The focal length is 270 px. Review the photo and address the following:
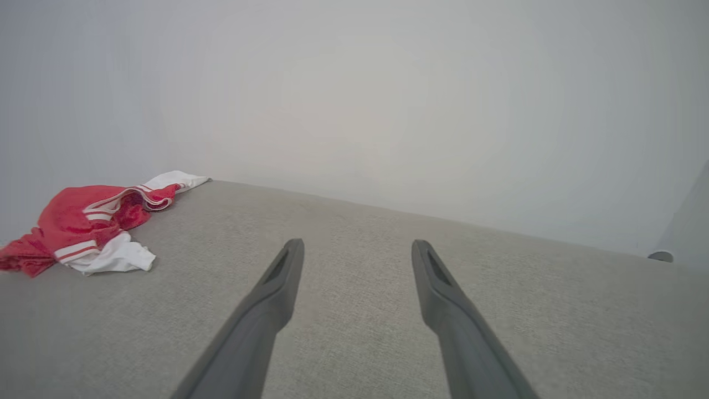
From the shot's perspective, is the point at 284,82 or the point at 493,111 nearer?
the point at 493,111

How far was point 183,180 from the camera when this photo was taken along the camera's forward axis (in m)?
0.550

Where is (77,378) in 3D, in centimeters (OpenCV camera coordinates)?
(-23.3, 15.0, 21.7)

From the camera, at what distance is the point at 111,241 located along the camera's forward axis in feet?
1.098

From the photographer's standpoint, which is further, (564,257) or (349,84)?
(349,84)

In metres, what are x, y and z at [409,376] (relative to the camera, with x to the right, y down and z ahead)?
(0.042, 0.135, 0.210)

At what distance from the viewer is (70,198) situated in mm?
376

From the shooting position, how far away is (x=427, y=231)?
1.280 ft

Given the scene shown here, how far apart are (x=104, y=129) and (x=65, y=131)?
0.094 m

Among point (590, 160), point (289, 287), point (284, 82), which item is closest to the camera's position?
point (289, 287)

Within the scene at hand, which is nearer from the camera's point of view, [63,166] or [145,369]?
[145,369]

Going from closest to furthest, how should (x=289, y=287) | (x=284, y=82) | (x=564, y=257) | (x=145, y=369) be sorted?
(x=289, y=287), (x=145, y=369), (x=564, y=257), (x=284, y=82)

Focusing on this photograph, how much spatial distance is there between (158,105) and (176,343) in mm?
795

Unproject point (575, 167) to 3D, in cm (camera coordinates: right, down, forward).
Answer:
(38.1, -5.7, 46.5)

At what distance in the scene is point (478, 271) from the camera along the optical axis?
0.309 meters

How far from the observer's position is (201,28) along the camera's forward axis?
0.626 meters

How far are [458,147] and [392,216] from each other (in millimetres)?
211

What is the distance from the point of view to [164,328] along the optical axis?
25.3 centimetres

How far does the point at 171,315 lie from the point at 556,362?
0.345m

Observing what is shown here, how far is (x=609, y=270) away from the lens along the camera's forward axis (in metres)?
0.319

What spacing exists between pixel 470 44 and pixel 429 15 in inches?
3.30

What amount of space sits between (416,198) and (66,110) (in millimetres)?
940

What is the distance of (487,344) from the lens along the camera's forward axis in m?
0.065
